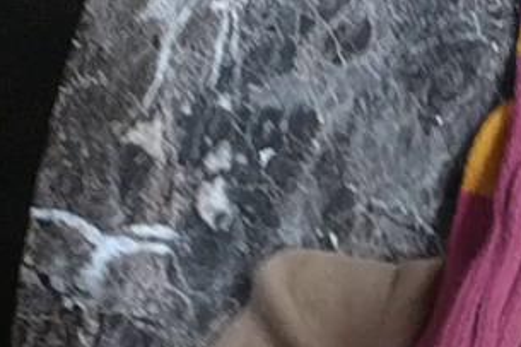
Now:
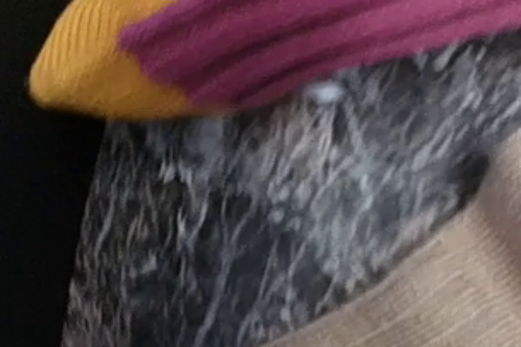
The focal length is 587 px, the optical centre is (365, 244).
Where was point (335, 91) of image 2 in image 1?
[166, 247]
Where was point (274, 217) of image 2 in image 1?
[138, 326]
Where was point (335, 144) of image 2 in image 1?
[169, 279]
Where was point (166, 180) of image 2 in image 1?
[69, 307]
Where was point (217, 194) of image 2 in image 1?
[102, 314]
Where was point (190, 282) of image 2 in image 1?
out of view
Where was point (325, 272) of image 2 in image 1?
out of view
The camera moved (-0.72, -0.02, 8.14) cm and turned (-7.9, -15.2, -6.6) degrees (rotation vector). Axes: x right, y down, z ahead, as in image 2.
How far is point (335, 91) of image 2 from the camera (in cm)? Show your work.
In image 1: (166, 247)
Lens distortion: too large to triangulate
Depth by eye ≈ 11.1 cm
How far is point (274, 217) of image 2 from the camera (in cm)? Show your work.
In image 1: (138, 326)
Lens distortion: too large to triangulate
Depth by eye ≈ 11.4 cm
